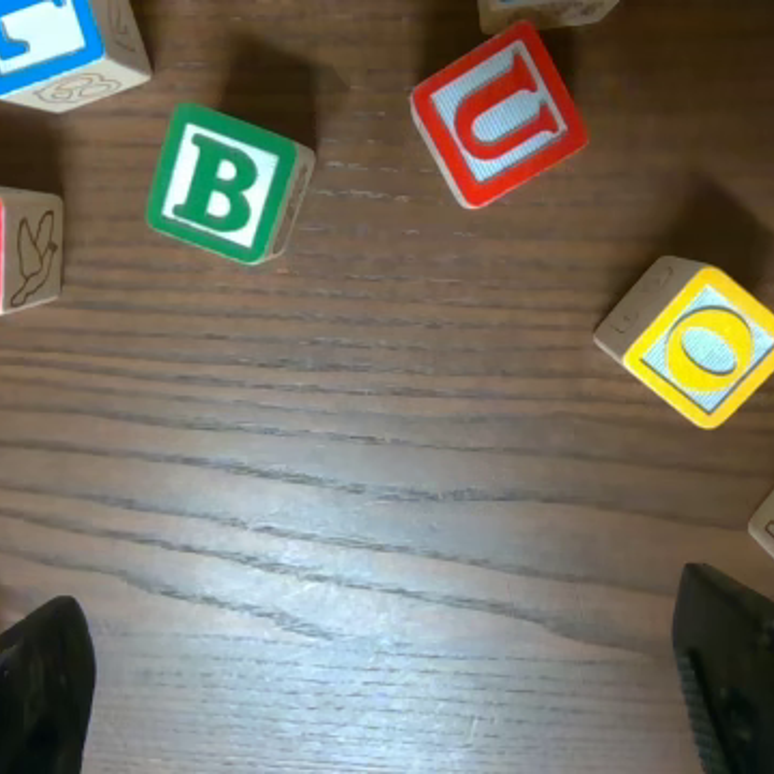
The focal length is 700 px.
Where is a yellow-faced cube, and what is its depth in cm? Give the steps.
Location: (695, 336)
Edges: (635, 288), (756, 388)
Size in the image = sqrt((756 - 635)^2 + (388 - 288)^2) = 157 px
Physical size ≈ 3.7 cm
Depth = focal length * physical size / size in the image = 700 * 3.7 / 157 = 16.5 cm
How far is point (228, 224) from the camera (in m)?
0.163
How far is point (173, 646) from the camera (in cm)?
23.0
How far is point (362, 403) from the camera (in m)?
0.203
